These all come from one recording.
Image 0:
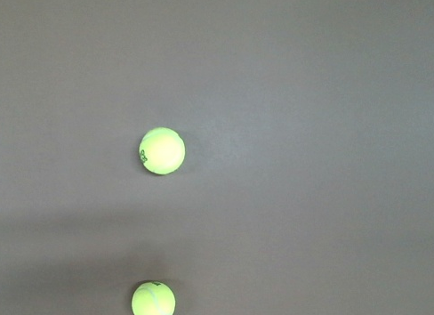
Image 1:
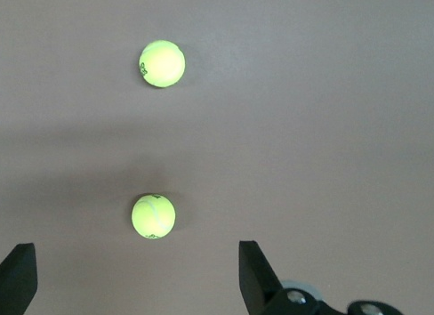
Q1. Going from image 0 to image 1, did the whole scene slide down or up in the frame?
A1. Up

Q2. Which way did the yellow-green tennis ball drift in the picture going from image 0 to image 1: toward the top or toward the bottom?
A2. Toward the top

